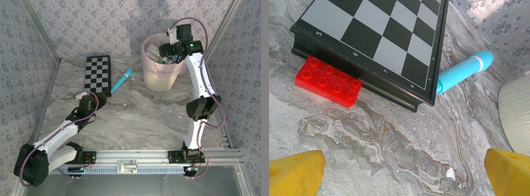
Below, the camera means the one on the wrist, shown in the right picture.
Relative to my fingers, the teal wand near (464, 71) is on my right.
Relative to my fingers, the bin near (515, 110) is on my right.
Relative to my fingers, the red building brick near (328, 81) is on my left.
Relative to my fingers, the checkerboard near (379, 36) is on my left.
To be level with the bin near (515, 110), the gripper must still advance 242 mm.
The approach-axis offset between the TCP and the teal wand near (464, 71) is 225 mm.
